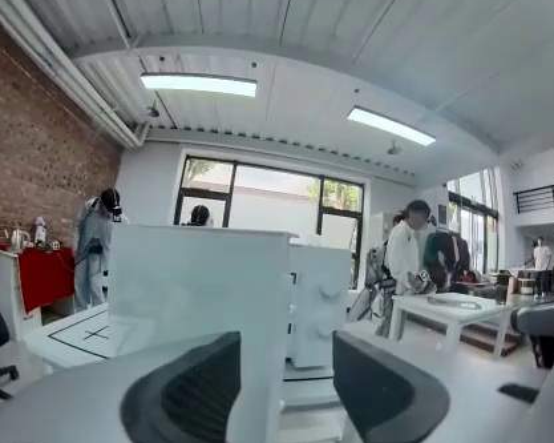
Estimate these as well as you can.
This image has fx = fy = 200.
Please give distance of point (368,140) from point (231,113). Measure in feet. Answer: 6.9 feet
the depth at point (231,113) (feet)? Answer: 8.8 feet
Compared with point (320,337), is point (474,280) farther from the camera? Answer: yes
Give the depth of point (387,212) relative to the camera. Measure in feet. Answer: 11.9 feet
